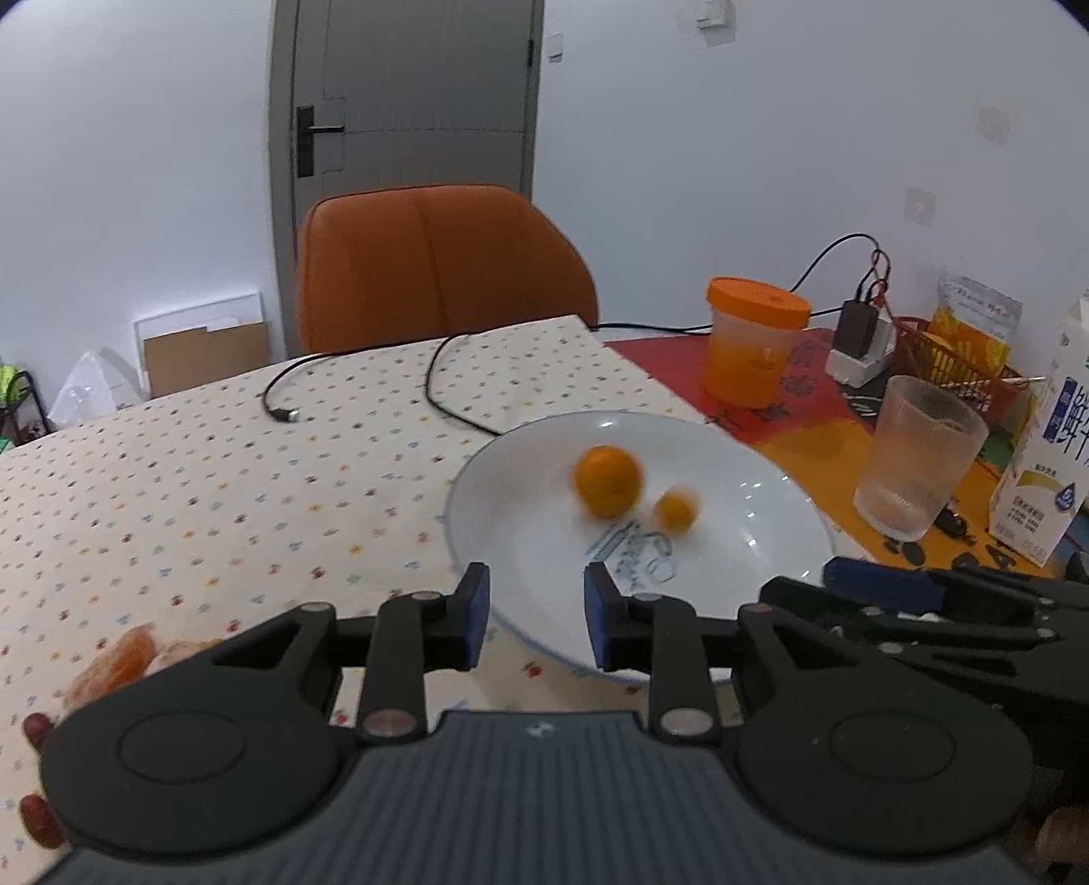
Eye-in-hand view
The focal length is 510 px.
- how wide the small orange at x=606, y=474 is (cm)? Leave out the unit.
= 4.1
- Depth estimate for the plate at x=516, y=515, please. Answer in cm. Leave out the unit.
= 28.3
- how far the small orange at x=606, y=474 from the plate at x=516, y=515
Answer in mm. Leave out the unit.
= 55
